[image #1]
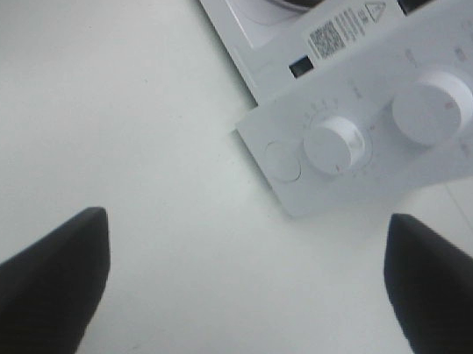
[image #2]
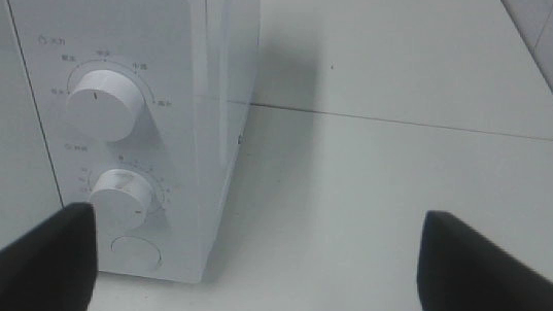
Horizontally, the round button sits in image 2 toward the left.
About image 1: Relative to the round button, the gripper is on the left.
